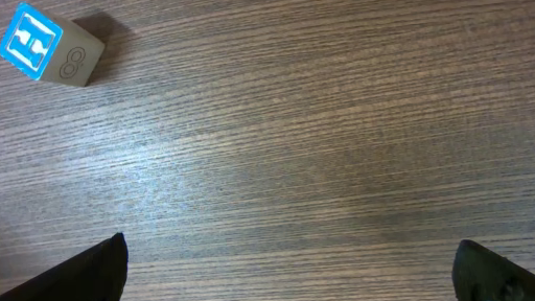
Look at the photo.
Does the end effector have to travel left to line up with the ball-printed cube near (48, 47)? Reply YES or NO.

YES

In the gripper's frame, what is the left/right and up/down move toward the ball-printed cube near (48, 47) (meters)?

left: 0.125 m, then up: 0.039 m

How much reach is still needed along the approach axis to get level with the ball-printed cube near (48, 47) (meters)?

0.102 m

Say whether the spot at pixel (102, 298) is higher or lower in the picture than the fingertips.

lower

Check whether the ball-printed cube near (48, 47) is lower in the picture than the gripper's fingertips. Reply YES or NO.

NO

